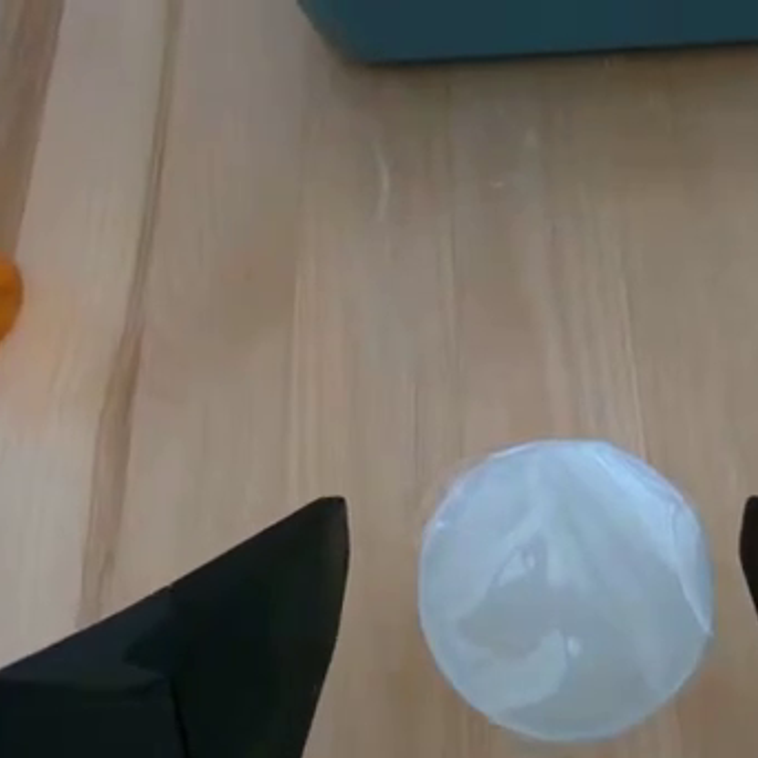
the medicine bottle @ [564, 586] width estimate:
4 cm
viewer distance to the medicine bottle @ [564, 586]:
11 cm
